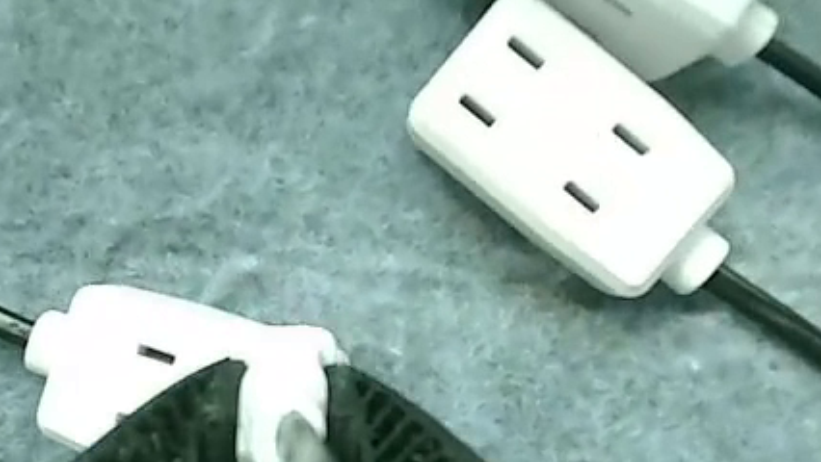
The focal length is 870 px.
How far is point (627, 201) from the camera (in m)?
0.139
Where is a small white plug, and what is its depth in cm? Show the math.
Position in the image: (559, 139)
Opposite edges: (453, 51), (717, 266)
Span in pixels = √((717 - 453)² + (266 - 51)²) = 340 px
Real span ≈ 5.7 cm
Depth = focal length · real span / span in pixels = 870 · 5.7 / 340 = 14.6 cm
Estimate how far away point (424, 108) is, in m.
0.143
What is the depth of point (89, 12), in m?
0.176
